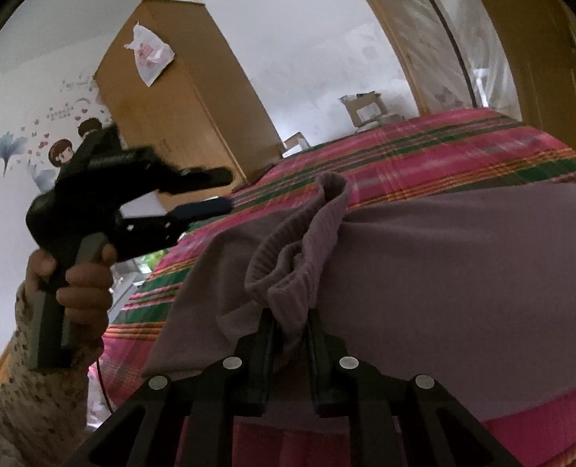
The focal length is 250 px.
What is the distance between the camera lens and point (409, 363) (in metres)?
0.097

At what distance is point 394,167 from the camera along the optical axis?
33.6 cm

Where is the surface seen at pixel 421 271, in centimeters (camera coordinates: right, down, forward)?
(8.3, 2.2, 13.5)

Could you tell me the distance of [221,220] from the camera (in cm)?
50.1

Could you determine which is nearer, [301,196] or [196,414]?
[196,414]

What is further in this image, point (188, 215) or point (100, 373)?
point (100, 373)

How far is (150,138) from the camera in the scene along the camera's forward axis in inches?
52.79

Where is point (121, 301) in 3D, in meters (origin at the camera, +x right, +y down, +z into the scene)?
(-0.776, 0.301, 0.922)

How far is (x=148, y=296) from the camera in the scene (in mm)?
364

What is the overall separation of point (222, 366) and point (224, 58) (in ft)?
5.684

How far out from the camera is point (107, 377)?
0.221 metres

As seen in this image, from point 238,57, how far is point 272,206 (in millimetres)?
1562

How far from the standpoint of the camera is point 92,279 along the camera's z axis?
0.133 metres

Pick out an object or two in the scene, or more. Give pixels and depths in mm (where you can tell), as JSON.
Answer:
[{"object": "ribbed elastic waistband", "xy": [294, 257]}, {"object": "mauve garment", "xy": [453, 277], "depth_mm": 123}, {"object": "white plastic bag", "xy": [149, 54]}, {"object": "patterned sleeve", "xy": [24, 396]}, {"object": "wooden wardrobe", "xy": [183, 98], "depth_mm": 1094}]

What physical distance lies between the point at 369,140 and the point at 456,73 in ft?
4.688

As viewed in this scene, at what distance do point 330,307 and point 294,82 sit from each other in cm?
162.1

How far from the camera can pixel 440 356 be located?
92 mm

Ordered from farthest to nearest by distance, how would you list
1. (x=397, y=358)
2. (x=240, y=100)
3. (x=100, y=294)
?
1. (x=240, y=100)
2. (x=100, y=294)
3. (x=397, y=358)
